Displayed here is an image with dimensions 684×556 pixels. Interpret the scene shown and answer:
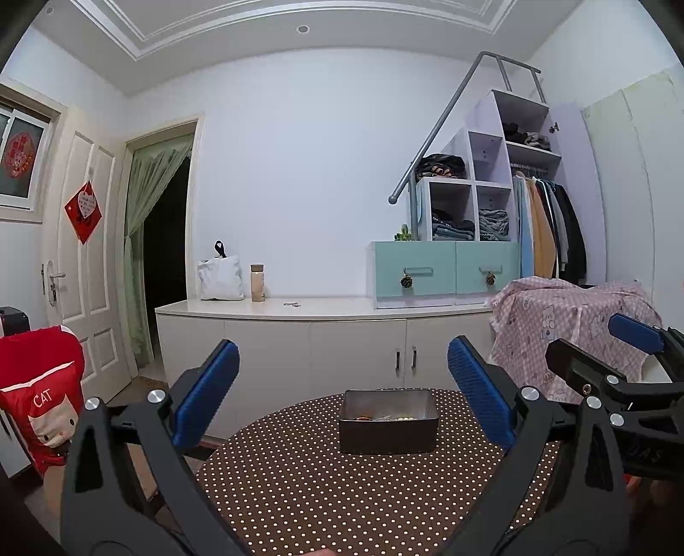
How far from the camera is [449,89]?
4.695ft

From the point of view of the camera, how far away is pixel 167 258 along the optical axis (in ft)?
6.035

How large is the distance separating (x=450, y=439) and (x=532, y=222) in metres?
1.103

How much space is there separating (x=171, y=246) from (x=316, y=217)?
1.301 m

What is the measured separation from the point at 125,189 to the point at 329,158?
1.712 m

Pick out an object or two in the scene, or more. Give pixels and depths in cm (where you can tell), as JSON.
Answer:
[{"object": "round brown polka-dot table", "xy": [342, 492], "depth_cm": 23.3}, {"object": "white bag", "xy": [220, 278], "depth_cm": 132.1}, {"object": "red cat cushion", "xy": [39, 394]}, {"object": "long white cabinet", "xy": [321, 338], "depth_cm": 99.1}, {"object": "bottle", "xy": [257, 282], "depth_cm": 131.8}, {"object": "grey metal tin", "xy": [388, 428], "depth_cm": 30.4}]

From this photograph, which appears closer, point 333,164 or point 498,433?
point 498,433

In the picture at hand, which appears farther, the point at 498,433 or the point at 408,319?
the point at 408,319

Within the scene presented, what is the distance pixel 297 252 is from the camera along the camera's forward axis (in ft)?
4.722

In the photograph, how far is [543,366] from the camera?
67.2cm

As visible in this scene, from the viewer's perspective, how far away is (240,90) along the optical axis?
144.1 cm

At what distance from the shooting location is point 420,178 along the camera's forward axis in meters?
1.139

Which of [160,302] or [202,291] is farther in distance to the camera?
[160,302]

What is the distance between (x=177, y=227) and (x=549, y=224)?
243.2 centimetres

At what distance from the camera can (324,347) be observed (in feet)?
3.253

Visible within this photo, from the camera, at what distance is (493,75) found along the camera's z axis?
1.425 metres

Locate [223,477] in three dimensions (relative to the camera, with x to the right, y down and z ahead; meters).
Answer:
(-0.158, 0.279, 0.235)

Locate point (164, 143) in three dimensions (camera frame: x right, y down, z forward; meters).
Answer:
(-1.422, -0.954, 1.591)
